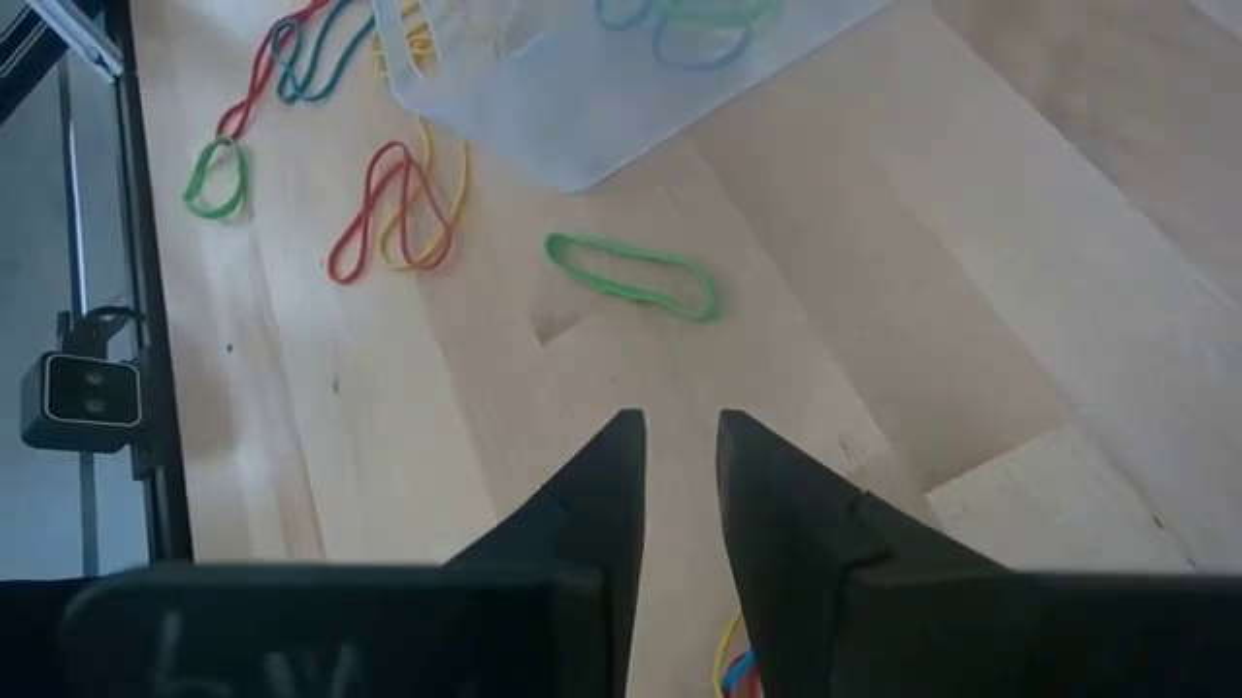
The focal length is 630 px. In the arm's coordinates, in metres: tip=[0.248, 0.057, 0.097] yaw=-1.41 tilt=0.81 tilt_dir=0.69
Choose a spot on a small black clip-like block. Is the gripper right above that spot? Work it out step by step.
Small black clip-like block: pixel (80, 388)
Spot straight below the gripper: (808, 499)
Error right in the picture: about -0.368 m
Error up in the picture: about 0.067 m
Picture right, in the arm's axes = (cos(yaw), sin(yaw)) = (cos(-1.41), sin(-1.41)) = (0.160, -0.987)
Picture up, in the arm's axes = (-sin(yaw), cos(yaw)) = (0.987, 0.160)
Move = error right * picture right + error up * picture up = -0.368 * (0.160, -0.987) + 0.067 * (0.987, 0.160) = (0.007, 0.374) m
New position = tip + move = (0.248, 0.057) + (0.007, 0.374) = (0.255, 0.431) m
Length of the move = sqrt(0.007^2 + 0.374^2) = 0.374 m
Lined up (within 0.02 m)? 0.374 >= 0.02, so no
